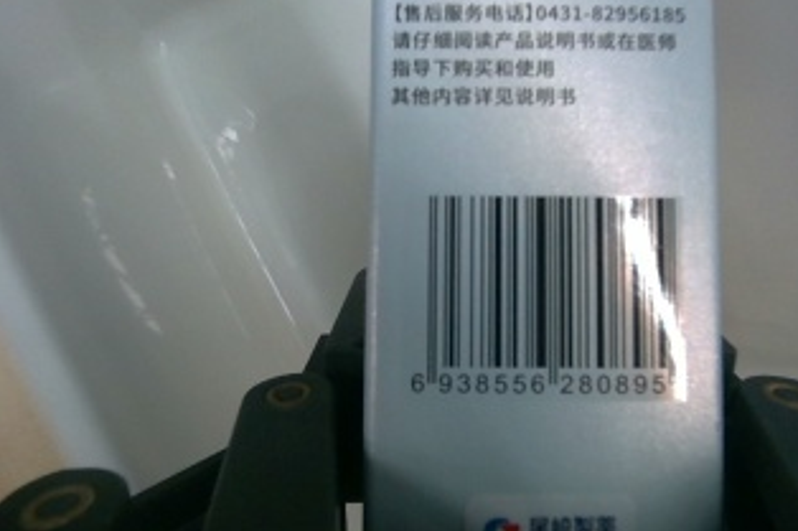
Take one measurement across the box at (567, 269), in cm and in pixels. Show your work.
Real span ≈ 4.4 cm
Edges: (372, 269), (717, 269)
Apparent span = 717 - 372 = 345 px
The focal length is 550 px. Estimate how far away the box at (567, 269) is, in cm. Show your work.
Distance = focal length · real span / apparent span = 550 · 4.4 / 345 = 7.0 cm
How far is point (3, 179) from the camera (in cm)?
21.1
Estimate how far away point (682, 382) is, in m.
0.07
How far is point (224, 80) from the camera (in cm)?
22.1
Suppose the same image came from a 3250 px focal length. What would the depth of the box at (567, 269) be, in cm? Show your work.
Distance = focal length · real span / apparent span = 3250 · 4.4 / 345 = 41.4 cm
